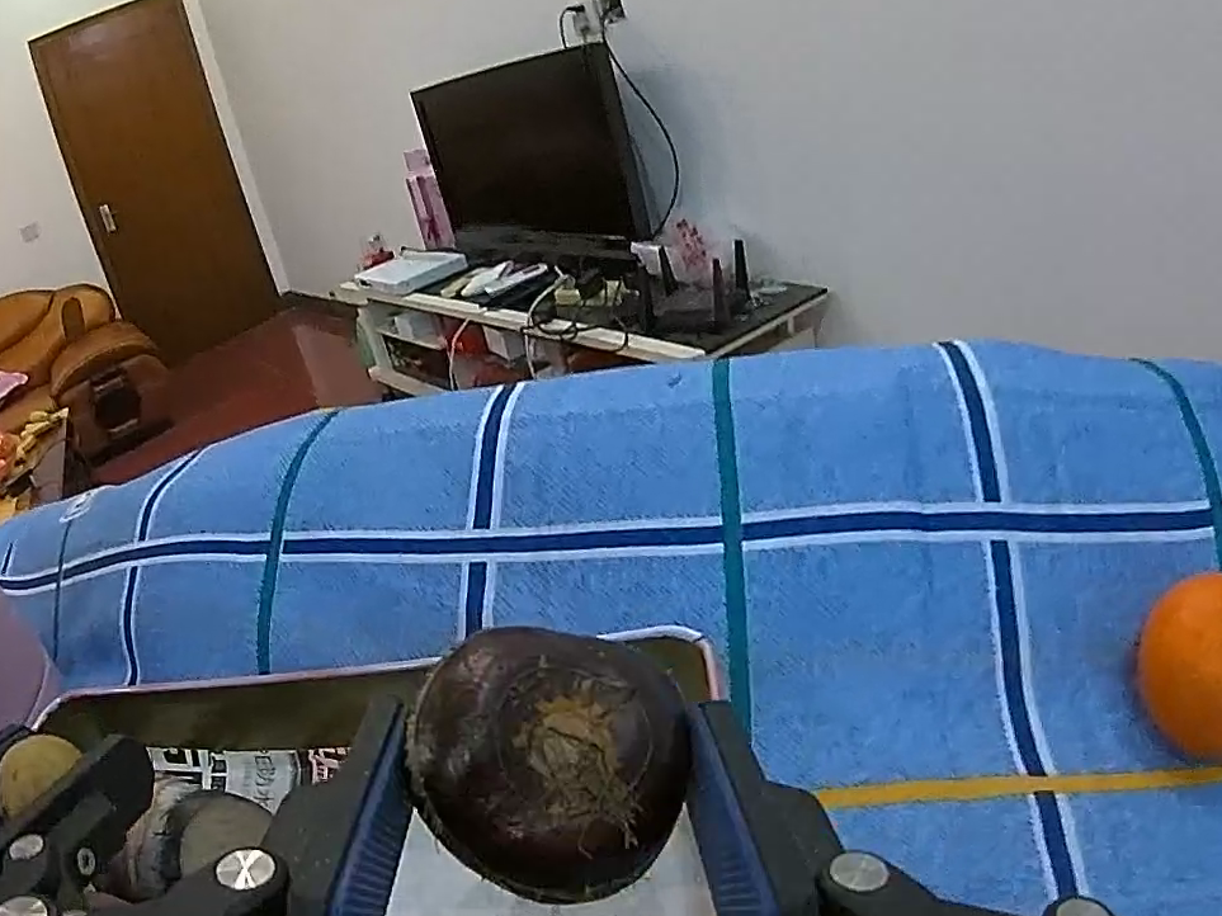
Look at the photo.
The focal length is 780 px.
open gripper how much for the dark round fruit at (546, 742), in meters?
about 0.040 m
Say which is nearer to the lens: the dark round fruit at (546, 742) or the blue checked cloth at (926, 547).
the dark round fruit
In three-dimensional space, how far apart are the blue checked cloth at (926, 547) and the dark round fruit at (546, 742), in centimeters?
about 14.7 cm
